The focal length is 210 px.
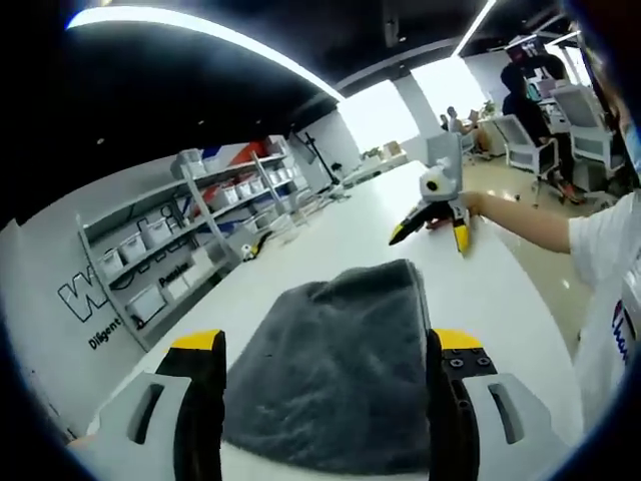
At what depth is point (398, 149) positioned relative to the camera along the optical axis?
3492mm

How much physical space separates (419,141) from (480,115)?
199.9 centimetres

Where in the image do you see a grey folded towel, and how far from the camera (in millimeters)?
(336, 367), 223 millimeters

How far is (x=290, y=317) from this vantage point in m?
0.360

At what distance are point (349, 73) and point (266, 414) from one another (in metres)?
5.619

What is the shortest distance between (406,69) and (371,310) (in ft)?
20.943

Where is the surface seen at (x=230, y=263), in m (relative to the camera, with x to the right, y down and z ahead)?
(-1.089, 0.267, 2.289)

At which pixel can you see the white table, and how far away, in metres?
(481, 291), 0.225 metres

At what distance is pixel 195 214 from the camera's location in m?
2.697

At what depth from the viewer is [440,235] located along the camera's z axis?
1.333 ft

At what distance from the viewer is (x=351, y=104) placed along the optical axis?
514.4 centimetres

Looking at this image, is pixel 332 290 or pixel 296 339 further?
pixel 332 290

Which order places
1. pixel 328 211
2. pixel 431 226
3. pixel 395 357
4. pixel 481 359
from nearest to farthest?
1. pixel 481 359
2. pixel 395 357
3. pixel 431 226
4. pixel 328 211

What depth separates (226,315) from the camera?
0.595 meters

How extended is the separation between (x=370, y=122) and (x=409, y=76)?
6.222ft

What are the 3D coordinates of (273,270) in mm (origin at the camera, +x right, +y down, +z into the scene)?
(-192, 114, 784)

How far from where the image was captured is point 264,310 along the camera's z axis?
510mm

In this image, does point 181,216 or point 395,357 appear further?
point 181,216

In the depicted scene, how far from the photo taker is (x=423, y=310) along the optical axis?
256 mm
